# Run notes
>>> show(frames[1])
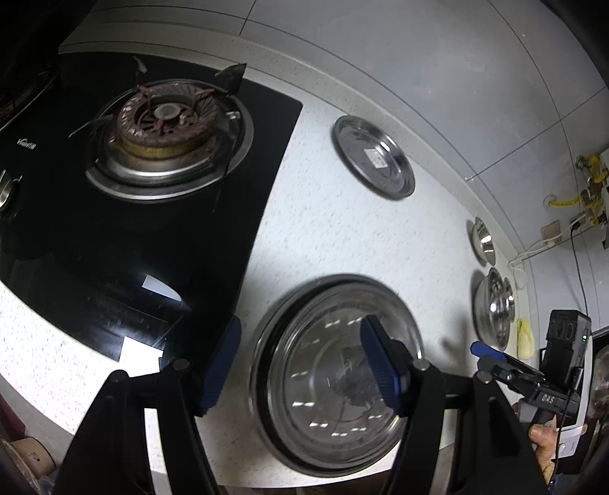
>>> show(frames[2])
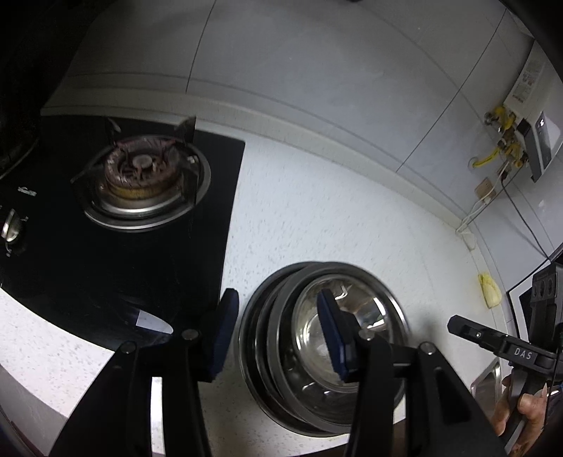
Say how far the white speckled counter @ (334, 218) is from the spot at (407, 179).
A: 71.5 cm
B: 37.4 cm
B
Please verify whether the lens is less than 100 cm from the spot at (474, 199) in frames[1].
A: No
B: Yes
B
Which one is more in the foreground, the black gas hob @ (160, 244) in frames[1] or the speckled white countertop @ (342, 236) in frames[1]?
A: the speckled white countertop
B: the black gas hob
B
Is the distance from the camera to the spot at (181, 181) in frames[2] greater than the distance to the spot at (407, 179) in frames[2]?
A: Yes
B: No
B
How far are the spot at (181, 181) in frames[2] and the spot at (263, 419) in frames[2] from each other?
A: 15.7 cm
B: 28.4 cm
B
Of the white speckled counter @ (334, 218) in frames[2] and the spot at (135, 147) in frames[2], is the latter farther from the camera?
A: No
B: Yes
A
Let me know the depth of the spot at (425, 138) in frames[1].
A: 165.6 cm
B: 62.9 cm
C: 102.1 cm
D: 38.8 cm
D
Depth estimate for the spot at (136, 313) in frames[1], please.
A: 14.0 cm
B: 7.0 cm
A
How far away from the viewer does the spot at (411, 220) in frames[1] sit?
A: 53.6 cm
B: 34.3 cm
B
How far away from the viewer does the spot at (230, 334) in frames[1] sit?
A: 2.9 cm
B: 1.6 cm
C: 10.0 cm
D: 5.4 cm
C
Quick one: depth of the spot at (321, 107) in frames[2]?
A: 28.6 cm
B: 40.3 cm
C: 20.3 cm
B
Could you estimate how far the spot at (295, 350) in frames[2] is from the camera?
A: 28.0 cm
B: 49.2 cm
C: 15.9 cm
C
